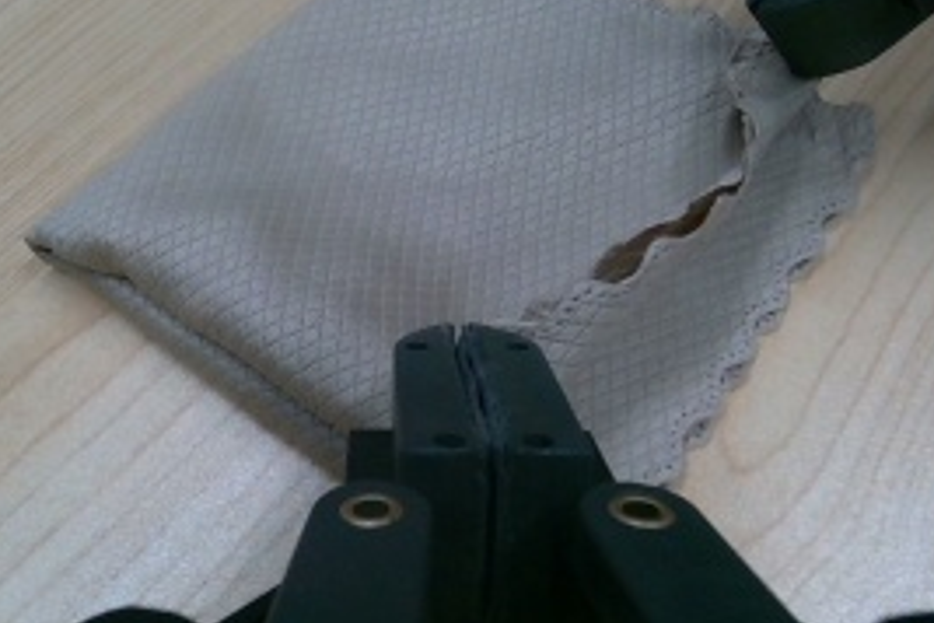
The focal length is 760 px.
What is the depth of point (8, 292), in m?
0.154
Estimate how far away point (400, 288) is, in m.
0.129
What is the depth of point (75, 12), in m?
0.193
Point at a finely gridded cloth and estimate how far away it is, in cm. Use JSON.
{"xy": [505, 148], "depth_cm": 15.4}
